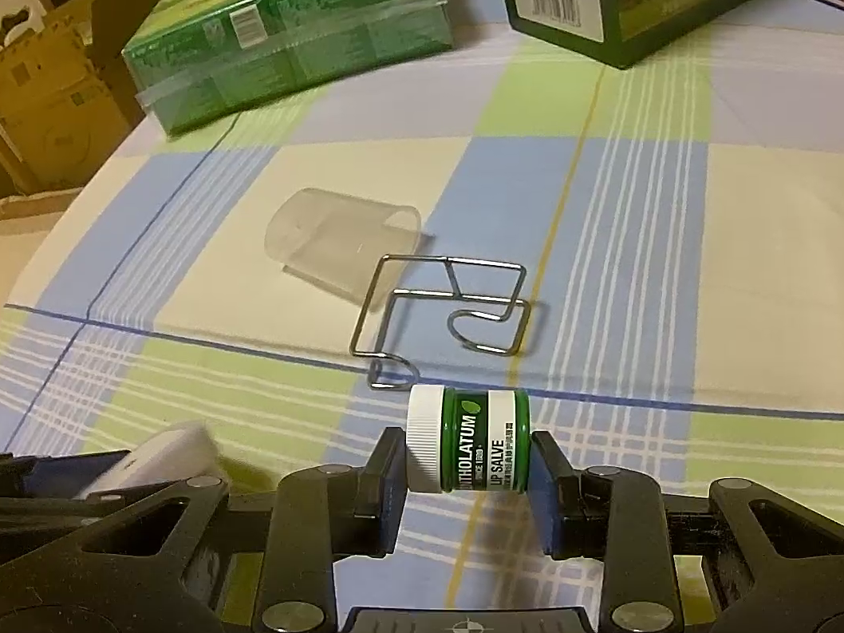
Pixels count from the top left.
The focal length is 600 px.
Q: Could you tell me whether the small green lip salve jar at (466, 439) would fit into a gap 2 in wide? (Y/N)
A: Y.
